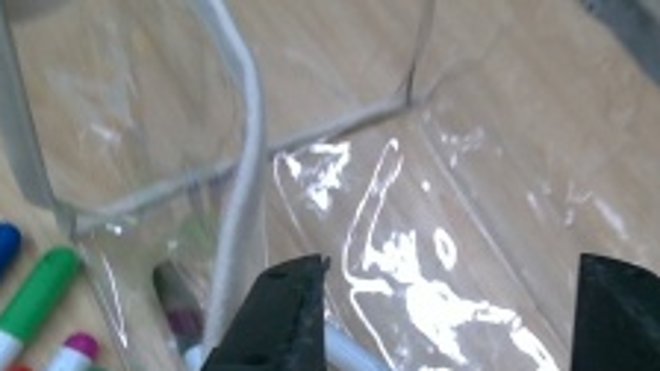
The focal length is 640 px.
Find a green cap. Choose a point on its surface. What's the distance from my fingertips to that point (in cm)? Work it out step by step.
Where the fingertips would meet: at (446, 308), depth ≈ 11.2 cm
Green cap: at (45, 287), depth ≈ 28.6 cm
Forward = object depth - fingertip depth = 28.6 - 11.2 = 17.4 cm
Right of the fingertips ≈ -16.6 cm
Down from the fingertips ≈ 0.3 cm
Straight-line distance = sqrt(forward^2 + right^2 + down^2) = sqrt(17.4^2 + (-16.6)^2 + 0.3^2) = 24.1 cm
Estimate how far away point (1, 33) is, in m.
0.181
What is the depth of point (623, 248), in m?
0.359
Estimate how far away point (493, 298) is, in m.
0.333
